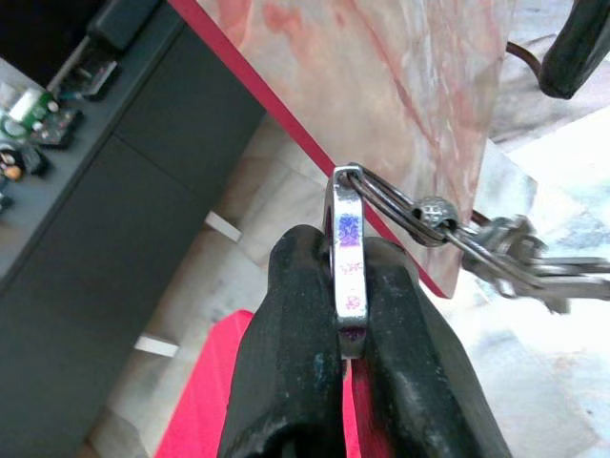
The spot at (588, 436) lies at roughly 63.4 centimeters from the camera.
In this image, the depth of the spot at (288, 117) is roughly 29.0 centimeters.
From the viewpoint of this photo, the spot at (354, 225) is 7.8 centimeters away.
